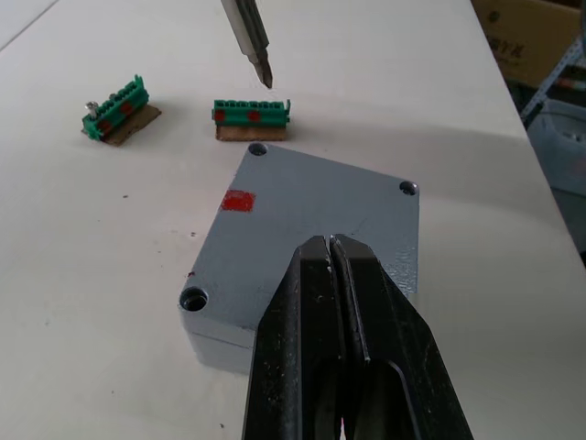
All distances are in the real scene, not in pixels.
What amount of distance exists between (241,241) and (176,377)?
68 millimetres

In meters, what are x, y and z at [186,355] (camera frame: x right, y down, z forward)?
(-0.045, 0.057, 0.150)

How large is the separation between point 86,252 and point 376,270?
0.152m

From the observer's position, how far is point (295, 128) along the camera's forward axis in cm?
24.3

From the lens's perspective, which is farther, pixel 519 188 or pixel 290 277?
pixel 519 188

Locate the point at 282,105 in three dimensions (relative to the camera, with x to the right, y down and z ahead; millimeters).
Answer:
(-7, -72, 228)

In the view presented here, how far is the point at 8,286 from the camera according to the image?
0.516 ft

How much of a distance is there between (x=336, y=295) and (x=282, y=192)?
0.237ft

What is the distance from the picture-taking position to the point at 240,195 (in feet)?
0.435

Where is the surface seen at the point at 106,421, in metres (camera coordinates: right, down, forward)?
(-0.070, 0.075, 0.133)

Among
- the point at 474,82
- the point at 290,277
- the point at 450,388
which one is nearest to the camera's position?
the point at 450,388

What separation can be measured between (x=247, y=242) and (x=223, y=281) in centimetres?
1.6

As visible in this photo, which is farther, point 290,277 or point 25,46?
point 25,46

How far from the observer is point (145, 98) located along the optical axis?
0.754 ft

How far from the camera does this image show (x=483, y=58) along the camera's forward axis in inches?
13.29

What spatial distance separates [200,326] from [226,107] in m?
0.150

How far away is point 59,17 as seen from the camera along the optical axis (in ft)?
0.936

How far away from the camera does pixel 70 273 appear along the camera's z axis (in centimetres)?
16.5

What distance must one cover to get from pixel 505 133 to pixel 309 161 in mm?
204

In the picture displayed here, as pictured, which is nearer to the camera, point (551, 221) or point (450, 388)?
point (450, 388)

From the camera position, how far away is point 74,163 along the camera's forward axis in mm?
202

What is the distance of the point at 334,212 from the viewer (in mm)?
133

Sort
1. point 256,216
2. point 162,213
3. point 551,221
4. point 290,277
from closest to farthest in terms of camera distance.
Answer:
1. point 290,277
2. point 256,216
3. point 162,213
4. point 551,221
